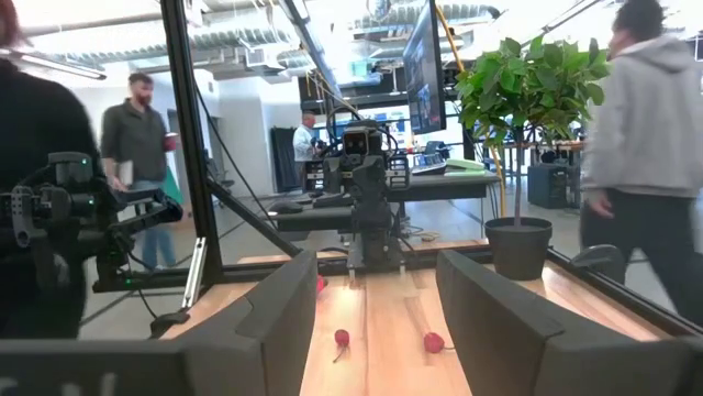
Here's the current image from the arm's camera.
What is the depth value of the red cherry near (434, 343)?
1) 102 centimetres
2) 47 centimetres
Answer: 2
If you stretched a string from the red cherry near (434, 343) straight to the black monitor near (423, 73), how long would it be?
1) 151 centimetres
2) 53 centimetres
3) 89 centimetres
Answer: 3
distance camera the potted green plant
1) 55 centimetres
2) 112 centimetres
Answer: 1
